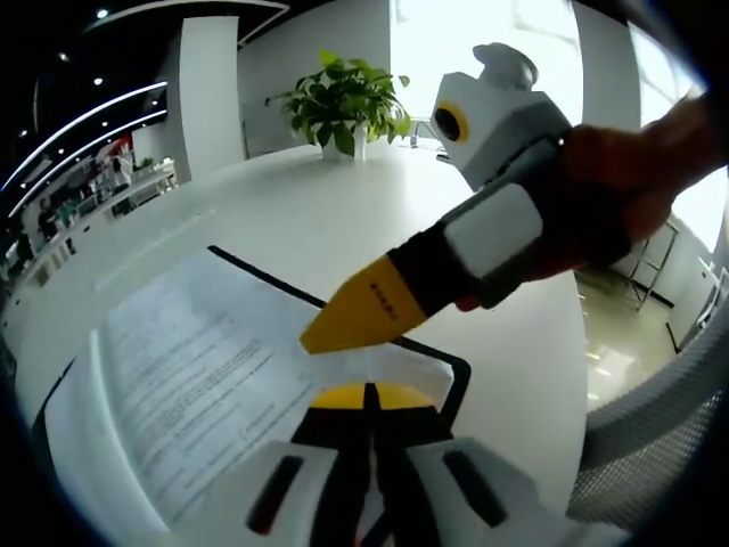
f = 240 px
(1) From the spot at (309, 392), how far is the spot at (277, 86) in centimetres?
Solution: 342.4 cm
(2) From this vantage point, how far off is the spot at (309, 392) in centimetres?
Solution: 11.3 cm
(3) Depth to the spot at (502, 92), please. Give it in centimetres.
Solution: 7.6 cm
